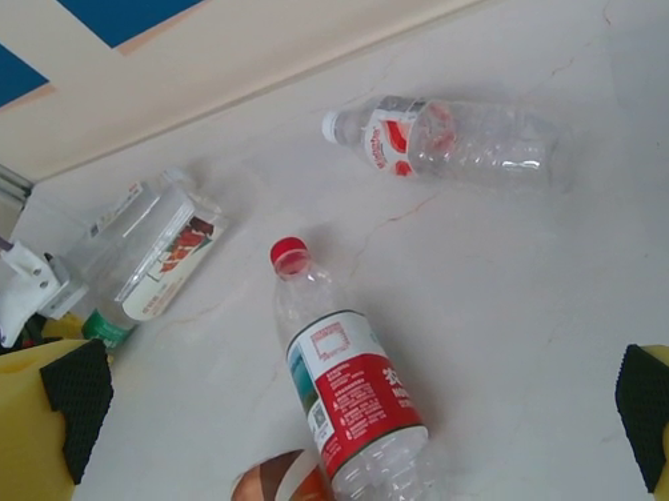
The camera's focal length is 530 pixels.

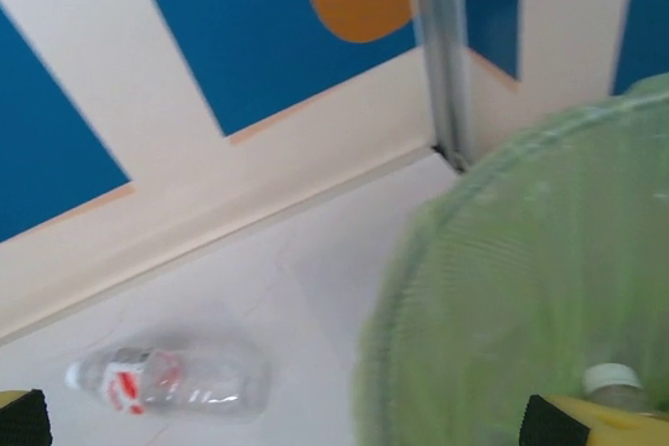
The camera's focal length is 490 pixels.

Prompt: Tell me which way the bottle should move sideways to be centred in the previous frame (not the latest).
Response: left

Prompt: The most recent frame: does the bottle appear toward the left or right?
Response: left

